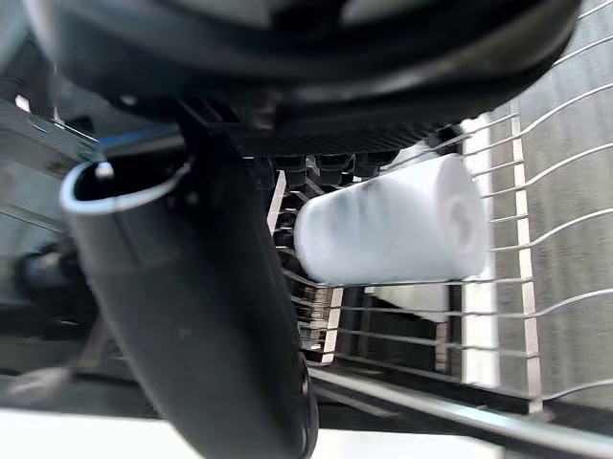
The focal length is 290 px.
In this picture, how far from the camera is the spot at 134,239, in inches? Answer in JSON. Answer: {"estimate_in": 1.9}
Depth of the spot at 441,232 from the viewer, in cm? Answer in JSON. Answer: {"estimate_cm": 13.1}
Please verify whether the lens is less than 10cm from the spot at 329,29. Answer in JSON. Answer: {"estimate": true}
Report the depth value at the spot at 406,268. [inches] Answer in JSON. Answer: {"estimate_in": 5.8}
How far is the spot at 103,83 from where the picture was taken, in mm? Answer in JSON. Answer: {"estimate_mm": 48}
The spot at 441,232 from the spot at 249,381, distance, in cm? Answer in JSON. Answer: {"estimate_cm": 10.4}
